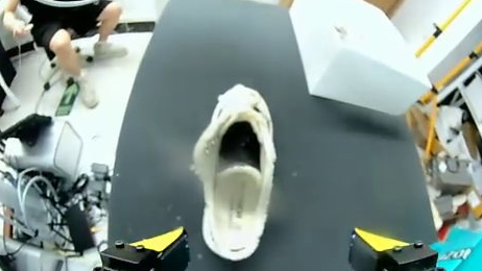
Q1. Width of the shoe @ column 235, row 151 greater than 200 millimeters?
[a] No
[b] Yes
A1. a

